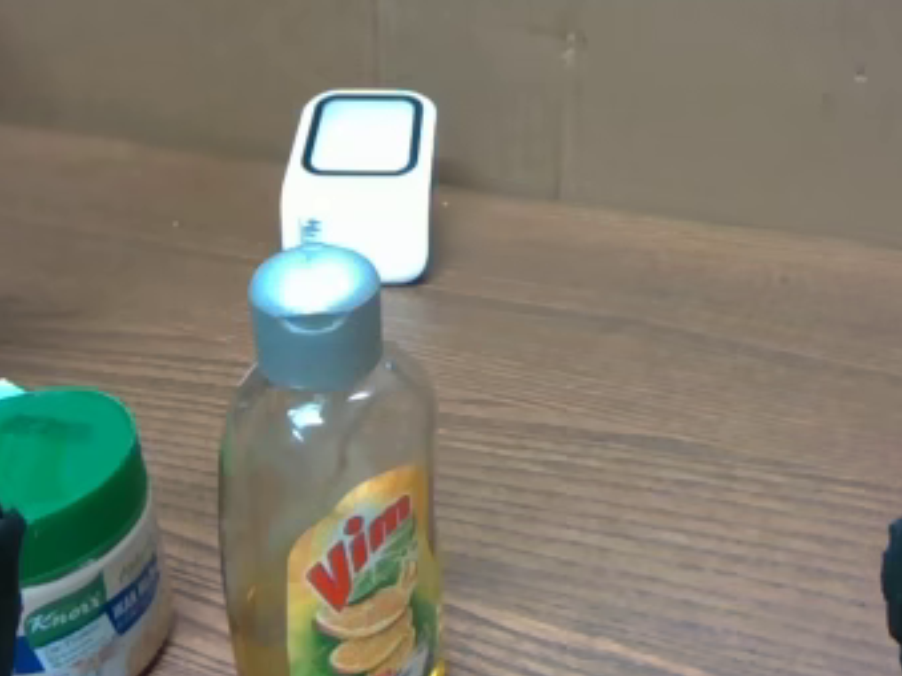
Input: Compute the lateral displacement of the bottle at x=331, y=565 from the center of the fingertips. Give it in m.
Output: left by 0.04 metres
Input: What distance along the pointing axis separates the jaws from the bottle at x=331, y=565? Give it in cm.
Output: roughly 9 centimetres
